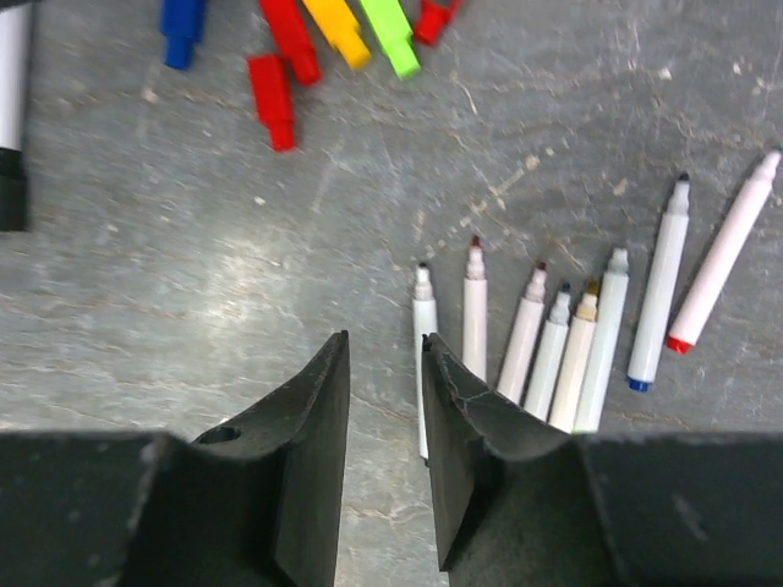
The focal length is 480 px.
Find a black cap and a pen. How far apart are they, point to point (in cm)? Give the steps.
Black cap: at (15, 213), depth ≈ 19.2 cm
Pen: at (746, 208), depth ≈ 17.9 cm
Gap across the image ≈ 28.8 cm
Depth gap = 19.2 − 17.9 = 1.3 cm
Total distance = √(gap across the image² + depth gap²) = √(28.8² + 1.3²) = 28.8 cm
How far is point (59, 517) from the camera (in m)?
0.031
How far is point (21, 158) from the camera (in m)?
0.194
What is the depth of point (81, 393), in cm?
20.8
